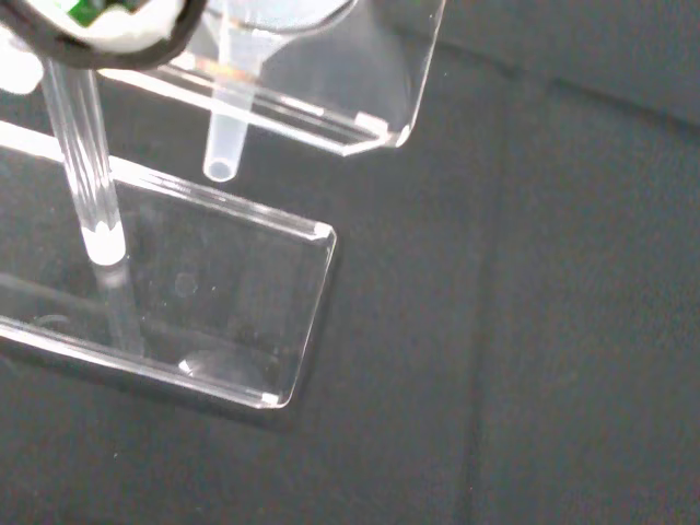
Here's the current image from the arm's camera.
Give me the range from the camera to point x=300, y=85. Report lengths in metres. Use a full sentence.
In this image, the depth of point x=300, y=85 is roughly 0.146 m.
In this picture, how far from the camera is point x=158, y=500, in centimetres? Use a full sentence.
Point x=158, y=500 lies at roughly 26.9 cm from the camera.
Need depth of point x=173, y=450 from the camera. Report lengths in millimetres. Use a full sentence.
The range from the camera to point x=173, y=450 is 278 mm.
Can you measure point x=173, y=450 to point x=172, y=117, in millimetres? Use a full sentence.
Between point x=173, y=450 and point x=172, y=117, the distance is 173 mm.
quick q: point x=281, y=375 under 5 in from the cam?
no
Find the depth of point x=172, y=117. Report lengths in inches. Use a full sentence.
Looking through the camera, point x=172, y=117 is about 13.9 in away.
